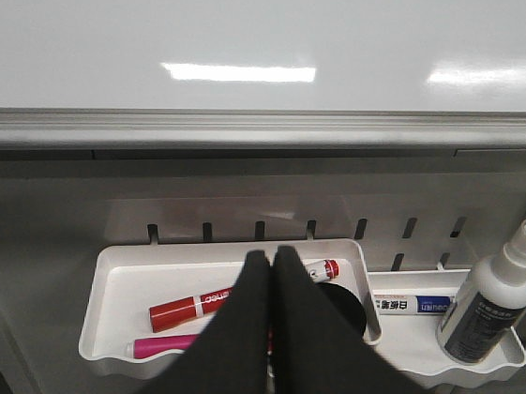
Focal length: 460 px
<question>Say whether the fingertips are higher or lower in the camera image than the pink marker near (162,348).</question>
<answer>The fingertips are higher in the camera image.</answer>
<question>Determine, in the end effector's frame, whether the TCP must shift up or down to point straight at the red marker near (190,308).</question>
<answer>Move down.</answer>
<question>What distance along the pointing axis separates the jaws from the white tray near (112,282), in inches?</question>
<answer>7.5in.</answer>
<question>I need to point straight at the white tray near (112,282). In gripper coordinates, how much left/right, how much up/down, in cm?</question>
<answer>Go 11.8cm to the left and 13.5cm down.</answer>
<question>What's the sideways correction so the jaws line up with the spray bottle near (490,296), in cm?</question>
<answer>About 14.7cm to the right.</answer>
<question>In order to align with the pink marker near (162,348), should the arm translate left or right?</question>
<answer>Left, no doubt.</answer>
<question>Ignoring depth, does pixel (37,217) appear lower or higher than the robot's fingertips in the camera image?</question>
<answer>Pixel (37,217) is higher in the camera image.</answer>
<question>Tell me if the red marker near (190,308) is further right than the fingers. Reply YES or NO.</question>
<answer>NO</answer>
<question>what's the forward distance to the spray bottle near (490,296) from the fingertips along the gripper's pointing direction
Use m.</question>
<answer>0.156m.</answer>
